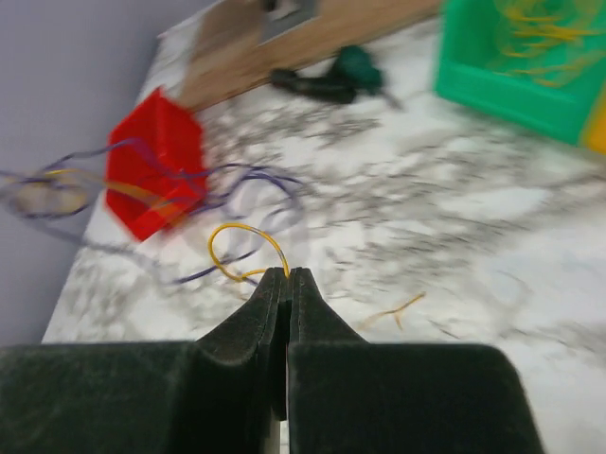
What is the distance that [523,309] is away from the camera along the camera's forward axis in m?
0.243

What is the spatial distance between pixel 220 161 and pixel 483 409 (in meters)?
0.496

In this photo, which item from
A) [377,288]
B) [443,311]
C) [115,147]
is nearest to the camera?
[443,311]

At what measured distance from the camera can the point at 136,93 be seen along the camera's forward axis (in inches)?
31.22

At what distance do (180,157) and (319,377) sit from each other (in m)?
0.463

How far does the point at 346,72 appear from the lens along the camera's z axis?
1.263ft

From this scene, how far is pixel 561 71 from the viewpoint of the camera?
27.9 centimetres

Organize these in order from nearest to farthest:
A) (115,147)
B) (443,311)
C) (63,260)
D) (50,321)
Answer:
1. (443,311)
2. (115,147)
3. (50,321)
4. (63,260)

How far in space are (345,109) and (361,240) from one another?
157 millimetres

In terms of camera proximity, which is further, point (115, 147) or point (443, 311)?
point (115, 147)

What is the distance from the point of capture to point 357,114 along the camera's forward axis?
0.388 metres

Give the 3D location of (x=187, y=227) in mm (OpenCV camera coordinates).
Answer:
(-155, -2, 485)

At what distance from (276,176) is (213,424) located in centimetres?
39.2

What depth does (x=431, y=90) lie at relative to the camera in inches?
13.68

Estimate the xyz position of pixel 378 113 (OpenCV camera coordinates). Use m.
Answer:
(0.073, -0.117, 0.374)

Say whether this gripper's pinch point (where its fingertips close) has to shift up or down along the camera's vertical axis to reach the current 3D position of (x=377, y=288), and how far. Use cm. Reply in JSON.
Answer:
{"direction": "down", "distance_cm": 2.9}

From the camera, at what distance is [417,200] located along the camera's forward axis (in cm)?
31.5

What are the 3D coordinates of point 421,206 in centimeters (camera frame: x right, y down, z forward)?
(9.7, -1.9, 31.1)

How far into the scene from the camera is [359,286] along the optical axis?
1.040 ft

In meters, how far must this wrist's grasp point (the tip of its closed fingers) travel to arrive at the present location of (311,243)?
0.214

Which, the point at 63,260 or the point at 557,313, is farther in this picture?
the point at 63,260

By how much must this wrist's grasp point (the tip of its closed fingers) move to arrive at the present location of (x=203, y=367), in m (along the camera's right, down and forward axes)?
(-0.004, -0.006, -0.111)

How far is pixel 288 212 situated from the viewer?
15.52 inches

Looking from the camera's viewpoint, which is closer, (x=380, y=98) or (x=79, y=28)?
(x=380, y=98)

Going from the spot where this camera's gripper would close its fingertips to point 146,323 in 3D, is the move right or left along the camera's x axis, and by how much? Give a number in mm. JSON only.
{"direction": "left", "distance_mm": 193}

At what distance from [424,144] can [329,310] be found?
27.1cm

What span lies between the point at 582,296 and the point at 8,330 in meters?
0.796
